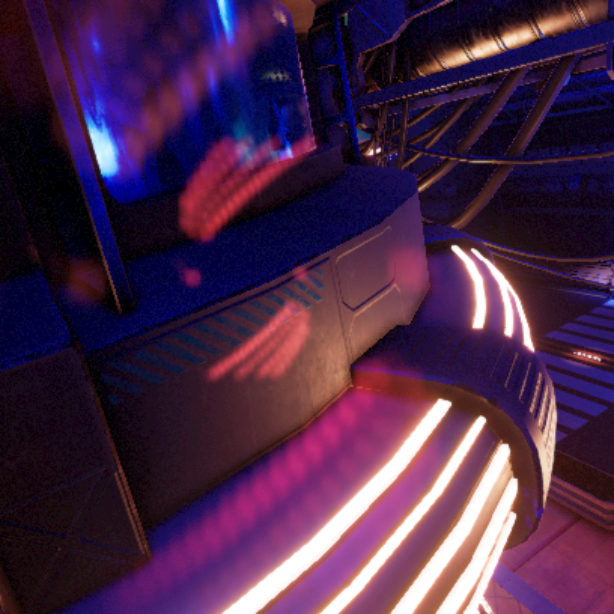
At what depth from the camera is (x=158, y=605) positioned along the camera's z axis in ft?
4.46

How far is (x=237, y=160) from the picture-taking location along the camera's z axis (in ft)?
8.55

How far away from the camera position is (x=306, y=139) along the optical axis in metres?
3.48

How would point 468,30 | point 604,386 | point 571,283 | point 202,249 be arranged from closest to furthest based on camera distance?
point 202,249
point 468,30
point 604,386
point 571,283

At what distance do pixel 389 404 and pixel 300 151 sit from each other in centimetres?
194

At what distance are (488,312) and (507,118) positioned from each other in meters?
31.9

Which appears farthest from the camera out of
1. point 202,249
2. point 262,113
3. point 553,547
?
point 553,547

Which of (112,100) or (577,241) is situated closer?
(112,100)

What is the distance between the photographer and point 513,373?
2.14 meters

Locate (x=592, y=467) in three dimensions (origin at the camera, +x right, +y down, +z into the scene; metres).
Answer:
(7.22, 4.05, 13.64)

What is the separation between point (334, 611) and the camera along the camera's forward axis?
4.33 ft

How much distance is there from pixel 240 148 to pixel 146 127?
0.58m

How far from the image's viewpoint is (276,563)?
144 cm

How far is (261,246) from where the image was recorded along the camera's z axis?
2091 mm

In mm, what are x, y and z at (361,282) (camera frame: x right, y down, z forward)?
(246, -126, 2313)

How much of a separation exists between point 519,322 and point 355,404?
4.08 feet

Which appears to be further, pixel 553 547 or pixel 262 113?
pixel 553 547

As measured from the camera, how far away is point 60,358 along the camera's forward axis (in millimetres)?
1244

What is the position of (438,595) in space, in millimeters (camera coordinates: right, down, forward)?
(381, 856, 1560)

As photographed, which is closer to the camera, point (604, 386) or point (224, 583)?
point (224, 583)

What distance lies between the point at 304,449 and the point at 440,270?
2.13 meters

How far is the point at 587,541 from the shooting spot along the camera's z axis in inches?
498

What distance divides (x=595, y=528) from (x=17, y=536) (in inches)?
579
